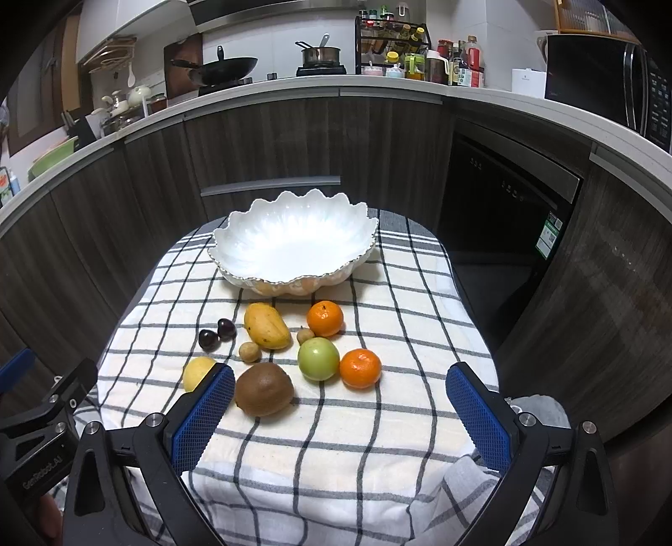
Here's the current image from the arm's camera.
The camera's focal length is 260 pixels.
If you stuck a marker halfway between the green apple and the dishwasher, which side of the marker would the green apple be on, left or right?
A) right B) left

B

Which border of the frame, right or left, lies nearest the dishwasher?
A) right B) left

A

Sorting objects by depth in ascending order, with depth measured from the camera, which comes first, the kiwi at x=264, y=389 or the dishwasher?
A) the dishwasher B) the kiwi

B

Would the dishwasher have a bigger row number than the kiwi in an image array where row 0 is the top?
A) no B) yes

A

